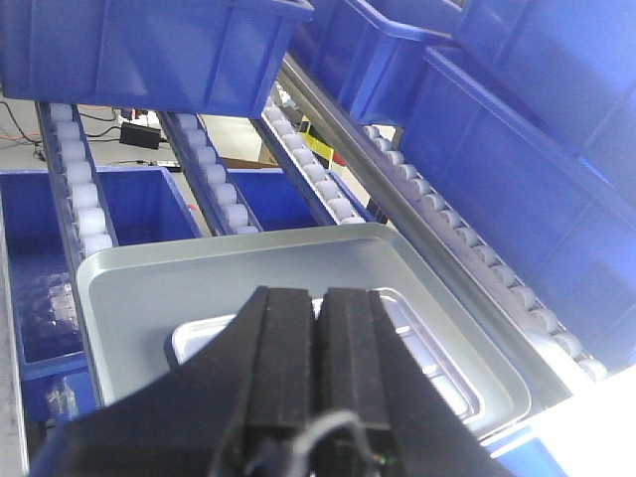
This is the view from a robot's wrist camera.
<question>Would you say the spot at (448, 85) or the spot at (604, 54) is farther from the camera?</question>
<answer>The spot at (448, 85)</answer>
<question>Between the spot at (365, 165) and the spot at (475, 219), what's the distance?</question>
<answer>6 inches</answer>
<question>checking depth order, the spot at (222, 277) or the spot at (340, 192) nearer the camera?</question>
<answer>The spot at (222, 277)</answer>
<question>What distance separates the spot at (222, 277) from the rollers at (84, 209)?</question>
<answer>6 inches</answer>
